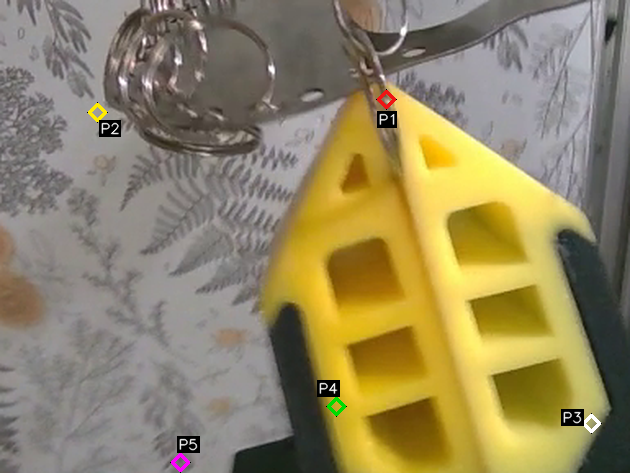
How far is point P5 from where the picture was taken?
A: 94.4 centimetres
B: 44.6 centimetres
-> B
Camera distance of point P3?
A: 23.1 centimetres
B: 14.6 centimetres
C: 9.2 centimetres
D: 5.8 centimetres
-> C
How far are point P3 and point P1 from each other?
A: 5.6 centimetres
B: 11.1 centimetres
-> A
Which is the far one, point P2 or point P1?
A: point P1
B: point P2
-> B
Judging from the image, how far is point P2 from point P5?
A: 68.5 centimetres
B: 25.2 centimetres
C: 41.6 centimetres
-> B
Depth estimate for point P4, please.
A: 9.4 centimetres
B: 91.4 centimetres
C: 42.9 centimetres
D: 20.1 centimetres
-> A
